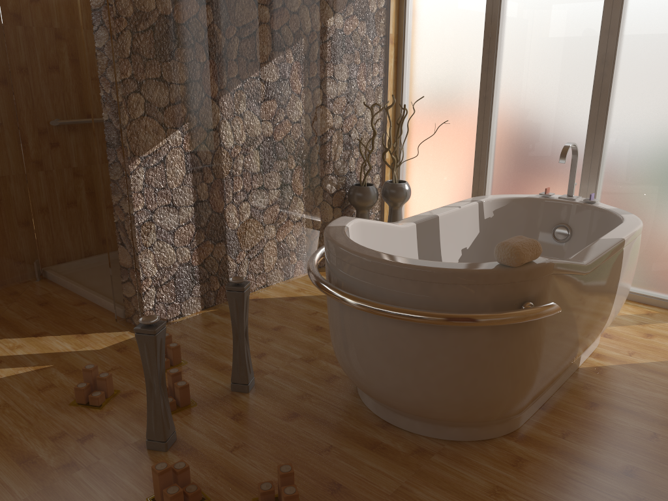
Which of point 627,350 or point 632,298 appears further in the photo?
point 632,298

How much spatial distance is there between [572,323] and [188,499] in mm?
1425

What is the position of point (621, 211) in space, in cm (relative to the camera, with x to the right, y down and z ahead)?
(142, -19, 285)

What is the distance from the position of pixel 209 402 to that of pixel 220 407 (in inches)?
2.3

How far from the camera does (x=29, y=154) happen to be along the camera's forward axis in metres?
3.48

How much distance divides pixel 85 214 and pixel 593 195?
3102 millimetres

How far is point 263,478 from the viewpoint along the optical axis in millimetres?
1862

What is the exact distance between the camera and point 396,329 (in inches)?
72.4

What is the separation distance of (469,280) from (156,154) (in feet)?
5.52

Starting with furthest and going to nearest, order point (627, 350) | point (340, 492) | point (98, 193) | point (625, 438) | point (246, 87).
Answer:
point (98, 193)
point (246, 87)
point (627, 350)
point (625, 438)
point (340, 492)

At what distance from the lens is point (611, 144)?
3247 millimetres

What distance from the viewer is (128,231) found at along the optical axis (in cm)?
272

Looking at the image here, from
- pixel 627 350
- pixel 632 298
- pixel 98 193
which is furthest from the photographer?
pixel 98 193

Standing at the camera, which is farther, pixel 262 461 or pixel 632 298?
pixel 632 298

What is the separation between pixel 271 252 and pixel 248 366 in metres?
1.17

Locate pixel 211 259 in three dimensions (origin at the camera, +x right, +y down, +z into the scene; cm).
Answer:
(-66, 5, 309)

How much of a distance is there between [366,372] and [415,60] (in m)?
2.64

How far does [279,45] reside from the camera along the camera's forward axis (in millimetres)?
3159

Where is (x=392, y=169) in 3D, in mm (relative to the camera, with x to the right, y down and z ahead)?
(387, -539, 3836)

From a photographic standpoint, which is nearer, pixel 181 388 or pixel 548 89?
pixel 181 388

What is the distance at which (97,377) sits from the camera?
2.29 metres

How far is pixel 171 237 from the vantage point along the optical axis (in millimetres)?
2880

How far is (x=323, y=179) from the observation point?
12.0 feet
